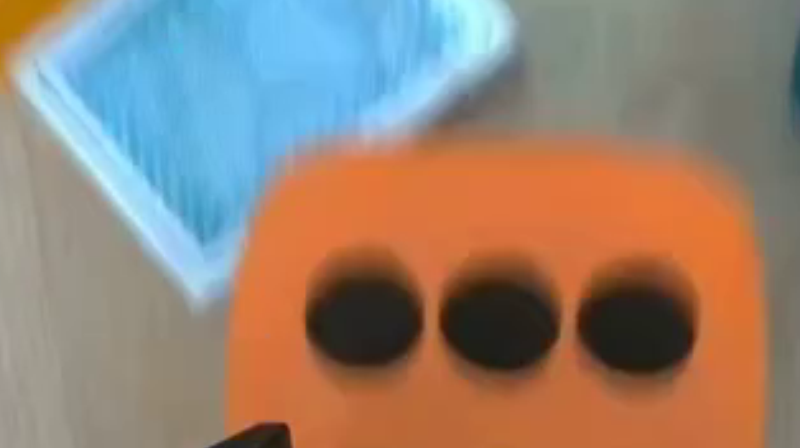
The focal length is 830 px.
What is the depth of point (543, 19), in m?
0.190
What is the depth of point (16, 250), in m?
0.196
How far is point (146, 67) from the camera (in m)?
0.174
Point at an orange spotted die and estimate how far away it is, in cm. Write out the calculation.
Pixel: (500, 350)
Opposite edges: (230, 408), (763, 408)
Apparent span = 763 - 230 = 533 px
Physical span ≈ 7.5 cm
Depth = focal length · physical span / apparent span = 830 · 7.5 / 533 = 11.7 cm
